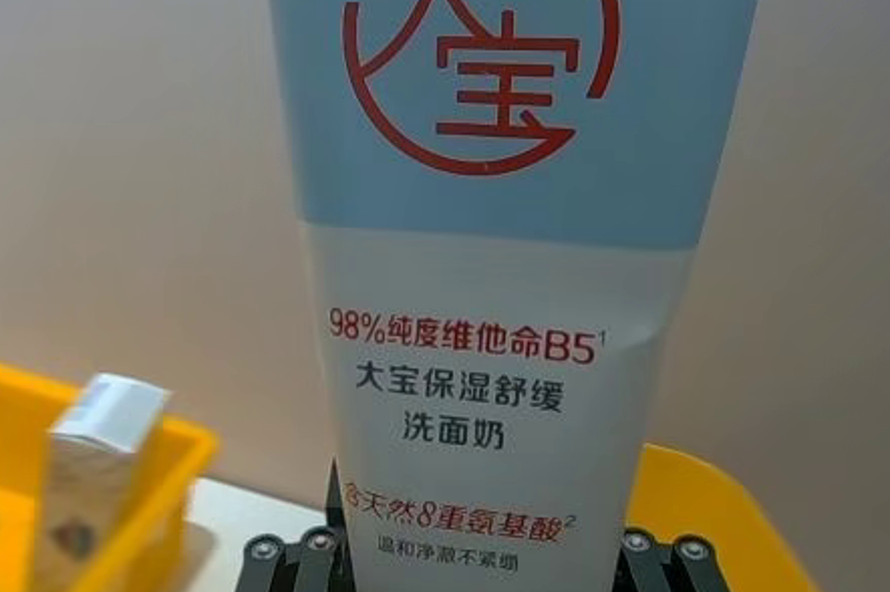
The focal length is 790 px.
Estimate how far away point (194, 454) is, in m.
0.397
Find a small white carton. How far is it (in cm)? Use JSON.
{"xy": [101, 433], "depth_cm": 33.3}
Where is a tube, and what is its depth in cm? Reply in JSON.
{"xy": [512, 21], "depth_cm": 8.3}
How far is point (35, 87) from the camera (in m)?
0.439
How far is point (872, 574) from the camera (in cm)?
47.0
